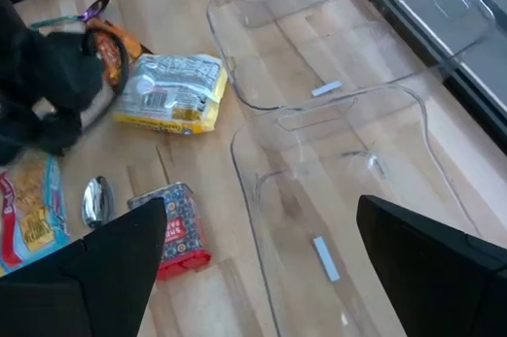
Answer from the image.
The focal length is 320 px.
Find the true width of the packet near (168,102).
Options: 6.2 cm | 11.8 cm | 3.3 cm
-> 11.8 cm
Report the depth value at the packet near (168,102).
Options: 22.4 cm | 13.3 cm | 37.8 cm
-> 37.8 cm
